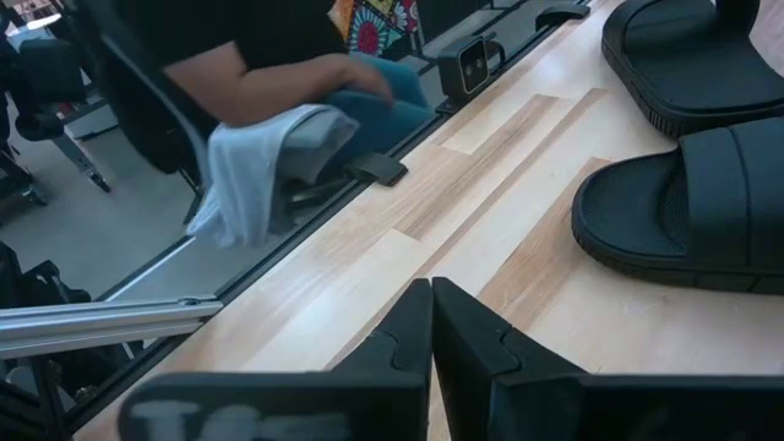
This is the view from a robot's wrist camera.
Question: Please estimate the fingertips' distance from the matte black slide sandal @ <679, 210>.
Answer: 18.6 cm

